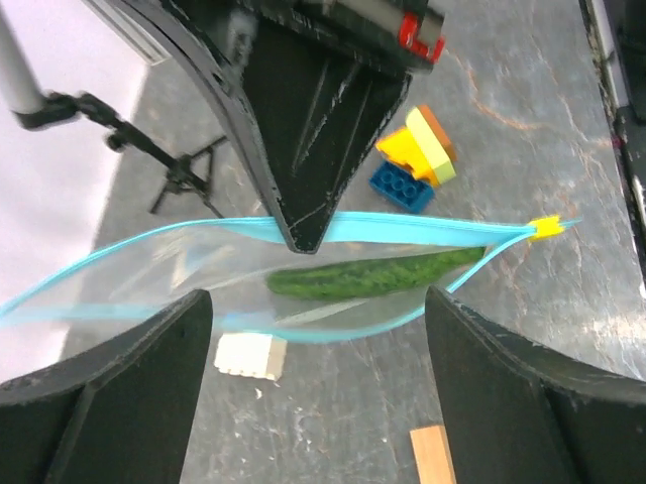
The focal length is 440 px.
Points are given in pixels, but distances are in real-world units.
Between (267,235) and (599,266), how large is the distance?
0.305 metres

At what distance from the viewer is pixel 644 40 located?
0.394 metres

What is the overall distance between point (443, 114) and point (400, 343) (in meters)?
0.258

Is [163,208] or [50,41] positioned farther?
[50,41]

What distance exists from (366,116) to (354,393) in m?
0.314

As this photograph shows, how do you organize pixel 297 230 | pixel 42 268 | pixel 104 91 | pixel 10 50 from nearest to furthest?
pixel 297 230 < pixel 10 50 < pixel 42 268 < pixel 104 91

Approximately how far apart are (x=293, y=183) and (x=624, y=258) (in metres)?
0.322

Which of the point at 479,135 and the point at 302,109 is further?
the point at 479,135

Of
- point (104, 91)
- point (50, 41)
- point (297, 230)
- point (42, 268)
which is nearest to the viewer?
point (297, 230)

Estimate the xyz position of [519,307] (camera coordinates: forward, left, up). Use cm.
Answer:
(37.4, -16.9, -5.6)

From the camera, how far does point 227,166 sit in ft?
2.019

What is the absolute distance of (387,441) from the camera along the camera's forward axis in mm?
379

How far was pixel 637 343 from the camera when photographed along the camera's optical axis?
326 mm

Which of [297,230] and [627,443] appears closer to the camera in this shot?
[627,443]

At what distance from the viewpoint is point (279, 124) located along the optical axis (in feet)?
0.477

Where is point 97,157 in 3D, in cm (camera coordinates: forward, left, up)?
(74.4, 38.7, 14.4)

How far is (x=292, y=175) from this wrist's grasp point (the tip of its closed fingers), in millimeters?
44

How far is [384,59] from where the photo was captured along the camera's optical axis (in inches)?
5.49

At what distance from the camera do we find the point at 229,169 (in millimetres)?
611

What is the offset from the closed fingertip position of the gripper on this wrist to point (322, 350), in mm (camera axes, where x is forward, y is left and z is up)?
(291, -1, -91)

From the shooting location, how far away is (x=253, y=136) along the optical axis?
14.0cm

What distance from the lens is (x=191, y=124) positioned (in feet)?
2.298

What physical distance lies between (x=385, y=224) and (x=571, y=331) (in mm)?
249

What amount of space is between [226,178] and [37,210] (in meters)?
0.295

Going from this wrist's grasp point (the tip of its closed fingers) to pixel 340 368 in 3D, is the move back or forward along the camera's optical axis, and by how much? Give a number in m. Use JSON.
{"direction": "forward", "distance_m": 0.275}

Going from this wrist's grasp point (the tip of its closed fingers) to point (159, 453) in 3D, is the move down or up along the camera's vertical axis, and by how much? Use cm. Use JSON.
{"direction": "down", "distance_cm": 2.9}

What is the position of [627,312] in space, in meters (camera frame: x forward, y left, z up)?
(0.337, -0.237, -0.055)
